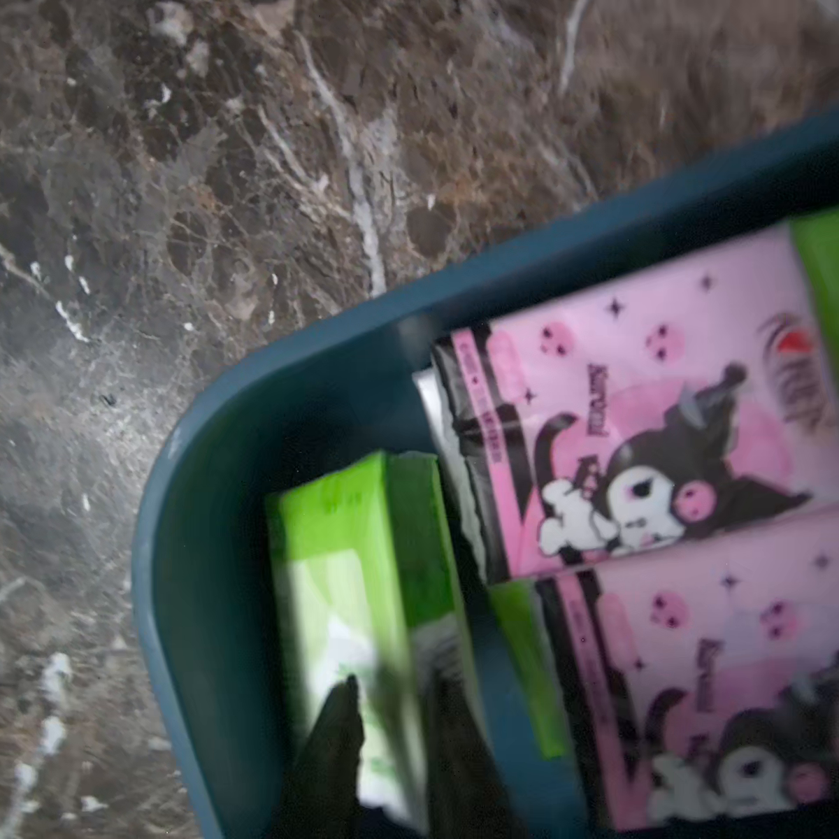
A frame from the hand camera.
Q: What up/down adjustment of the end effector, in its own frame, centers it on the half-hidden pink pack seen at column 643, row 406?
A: Shift 50 mm up.
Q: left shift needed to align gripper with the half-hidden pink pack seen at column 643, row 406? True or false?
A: false
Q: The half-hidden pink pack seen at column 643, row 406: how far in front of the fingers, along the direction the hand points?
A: About 23 mm along the axis.
